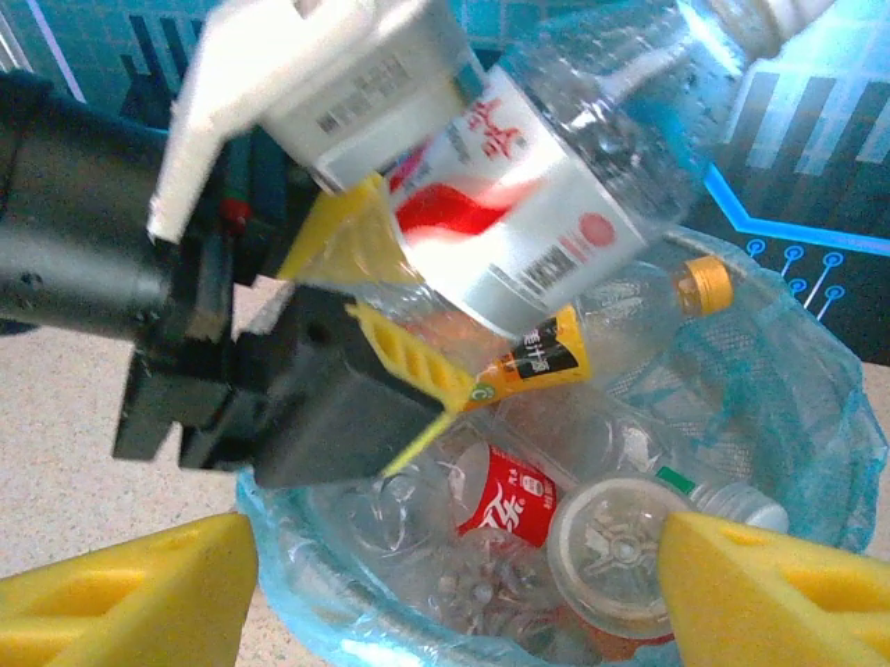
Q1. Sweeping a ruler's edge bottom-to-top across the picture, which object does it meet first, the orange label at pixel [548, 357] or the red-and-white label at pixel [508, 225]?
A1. The orange label

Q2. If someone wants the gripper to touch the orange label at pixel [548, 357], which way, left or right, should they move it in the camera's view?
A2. Right

